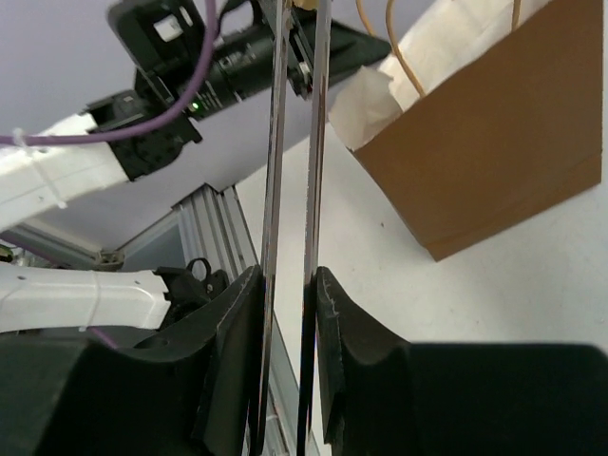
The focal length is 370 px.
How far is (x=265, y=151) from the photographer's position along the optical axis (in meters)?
0.766

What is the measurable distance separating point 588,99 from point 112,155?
0.436m

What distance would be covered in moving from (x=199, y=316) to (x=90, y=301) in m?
0.392

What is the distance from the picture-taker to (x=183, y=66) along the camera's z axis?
1.078ft

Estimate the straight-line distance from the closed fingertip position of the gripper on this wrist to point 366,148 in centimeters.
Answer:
17.9

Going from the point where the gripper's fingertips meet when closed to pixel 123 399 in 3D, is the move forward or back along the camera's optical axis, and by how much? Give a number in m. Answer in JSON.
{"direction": "back", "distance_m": 0.107}

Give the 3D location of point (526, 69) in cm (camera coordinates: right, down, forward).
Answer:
(17.7, -13.0, 29.2)

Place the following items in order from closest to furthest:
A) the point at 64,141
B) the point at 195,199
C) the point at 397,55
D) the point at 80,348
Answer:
the point at 80,348 < the point at 64,141 < the point at 397,55 < the point at 195,199

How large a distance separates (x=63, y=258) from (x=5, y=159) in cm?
49.2

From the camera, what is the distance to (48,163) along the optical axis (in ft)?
1.036

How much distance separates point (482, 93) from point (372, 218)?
28.9 centimetres

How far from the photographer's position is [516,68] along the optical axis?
0.288 meters

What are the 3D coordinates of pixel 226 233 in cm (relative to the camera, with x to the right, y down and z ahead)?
(-14.9, -0.1, 71.6)

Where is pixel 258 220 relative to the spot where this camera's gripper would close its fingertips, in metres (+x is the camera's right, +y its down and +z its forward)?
(-0.076, -0.040, 0.528)

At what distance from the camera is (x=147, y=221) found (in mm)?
805

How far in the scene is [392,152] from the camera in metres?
0.306

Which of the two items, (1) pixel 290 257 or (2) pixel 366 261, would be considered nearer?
(2) pixel 366 261

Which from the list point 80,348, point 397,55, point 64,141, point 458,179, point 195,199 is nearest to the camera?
point 80,348

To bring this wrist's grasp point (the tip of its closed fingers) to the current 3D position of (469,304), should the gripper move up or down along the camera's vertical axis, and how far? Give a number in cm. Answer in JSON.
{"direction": "down", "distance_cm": 7.0}

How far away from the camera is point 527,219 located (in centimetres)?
46.2

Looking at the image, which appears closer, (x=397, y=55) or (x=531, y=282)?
(x=397, y=55)

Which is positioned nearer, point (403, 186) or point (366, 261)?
point (403, 186)

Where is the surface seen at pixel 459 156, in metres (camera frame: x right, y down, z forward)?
(0.141, -0.070, 0.337)

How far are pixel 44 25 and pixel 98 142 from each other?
0.970 ft

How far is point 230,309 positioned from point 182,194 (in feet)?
2.393

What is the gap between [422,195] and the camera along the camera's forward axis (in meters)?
0.359

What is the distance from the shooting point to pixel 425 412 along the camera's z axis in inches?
1.21
